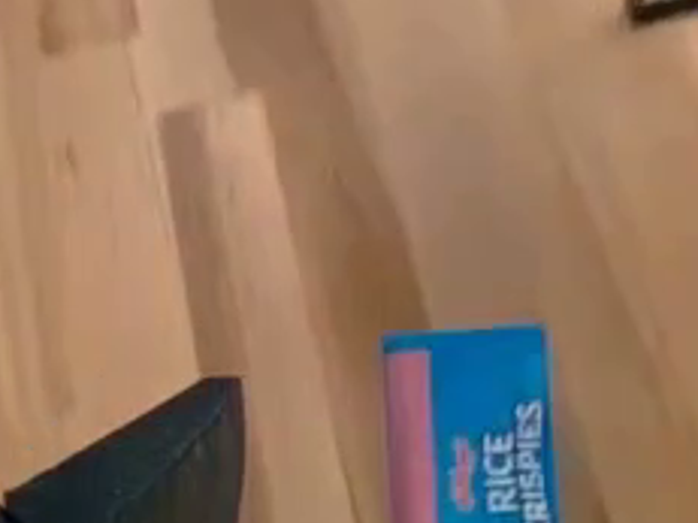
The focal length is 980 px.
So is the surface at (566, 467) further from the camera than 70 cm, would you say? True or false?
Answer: False
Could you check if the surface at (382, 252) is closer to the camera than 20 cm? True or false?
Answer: False
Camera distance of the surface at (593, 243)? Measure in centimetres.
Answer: 37.7 cm
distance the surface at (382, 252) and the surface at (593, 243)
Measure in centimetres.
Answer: 8.2 cm
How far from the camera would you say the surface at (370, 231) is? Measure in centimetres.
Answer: 38.8 cm
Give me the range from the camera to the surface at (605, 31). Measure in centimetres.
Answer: 40.7 cm
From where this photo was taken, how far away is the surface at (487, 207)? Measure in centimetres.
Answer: 38.6 cm
